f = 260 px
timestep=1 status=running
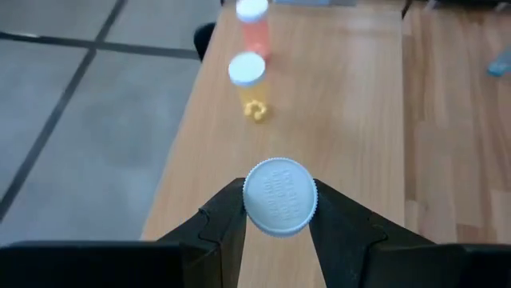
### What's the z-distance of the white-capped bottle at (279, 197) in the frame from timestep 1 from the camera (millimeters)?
About 86 mm from the camera.

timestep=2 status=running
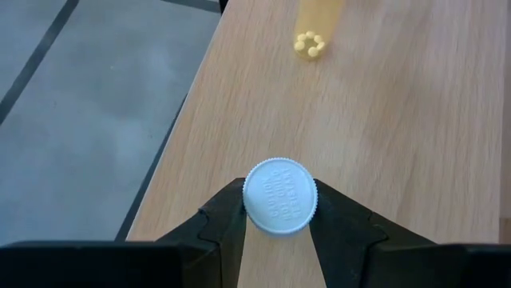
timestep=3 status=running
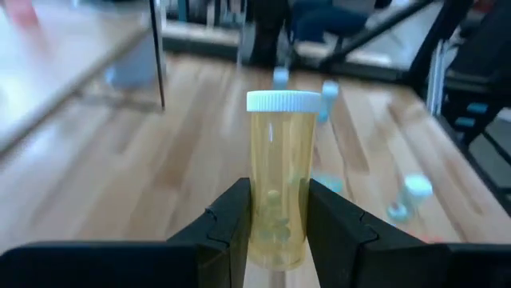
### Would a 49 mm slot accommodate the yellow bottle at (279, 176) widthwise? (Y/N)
Y

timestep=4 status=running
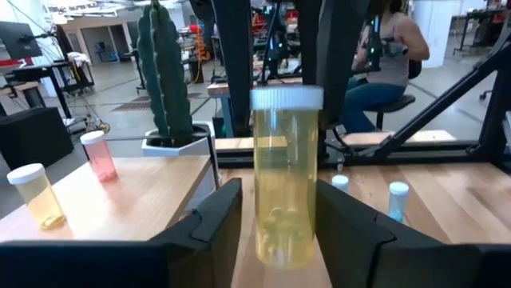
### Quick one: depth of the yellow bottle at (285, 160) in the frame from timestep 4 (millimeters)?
The depth is 92 mm.

